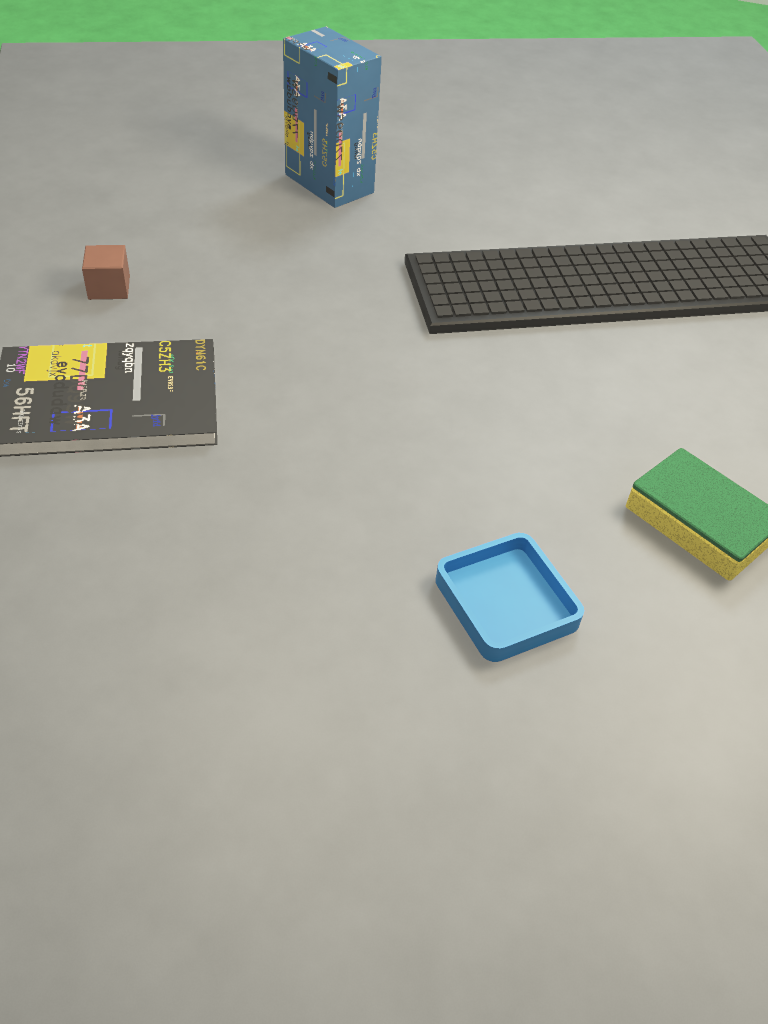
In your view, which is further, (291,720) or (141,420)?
(141,420)

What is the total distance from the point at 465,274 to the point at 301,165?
271 mm

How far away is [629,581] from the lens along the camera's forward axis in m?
0.776

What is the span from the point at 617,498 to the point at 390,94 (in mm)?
792

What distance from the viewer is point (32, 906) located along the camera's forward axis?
22.75 inches

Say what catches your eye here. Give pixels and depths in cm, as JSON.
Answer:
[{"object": "book", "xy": [107, 397], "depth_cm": 86.5}, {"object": "sponge", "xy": [702, 512], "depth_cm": 79.0}]

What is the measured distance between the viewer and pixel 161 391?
2.870ft

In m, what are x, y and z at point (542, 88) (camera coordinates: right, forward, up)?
(0.229, 1.391, 0.612)

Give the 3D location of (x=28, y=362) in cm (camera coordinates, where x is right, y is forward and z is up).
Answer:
(-32.9, 89.1, 13.9)

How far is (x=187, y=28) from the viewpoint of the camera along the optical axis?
115.49 inches

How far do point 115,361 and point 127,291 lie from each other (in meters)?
0.126

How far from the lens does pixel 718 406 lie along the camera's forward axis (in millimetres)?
931

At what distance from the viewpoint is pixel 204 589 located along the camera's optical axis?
0.745 meters

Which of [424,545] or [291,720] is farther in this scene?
[424,545]

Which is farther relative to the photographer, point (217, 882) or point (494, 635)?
point (494, 635)

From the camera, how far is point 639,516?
0.822 metres

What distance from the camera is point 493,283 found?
1020mm

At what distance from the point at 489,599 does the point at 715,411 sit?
0.337 metres
